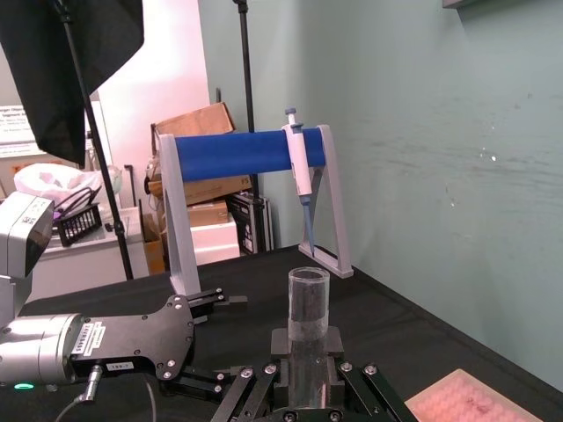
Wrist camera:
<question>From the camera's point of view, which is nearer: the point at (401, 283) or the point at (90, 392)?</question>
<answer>point at (90, 392)</answer>
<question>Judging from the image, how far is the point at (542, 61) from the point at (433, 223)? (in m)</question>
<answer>0.393</answer>
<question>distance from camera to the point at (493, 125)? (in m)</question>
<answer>0.665</answer>
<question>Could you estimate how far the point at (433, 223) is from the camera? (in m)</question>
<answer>0.845</answer>
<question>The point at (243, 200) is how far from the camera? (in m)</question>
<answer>1.727</answer>
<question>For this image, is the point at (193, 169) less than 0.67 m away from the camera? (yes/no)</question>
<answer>yes</answer>
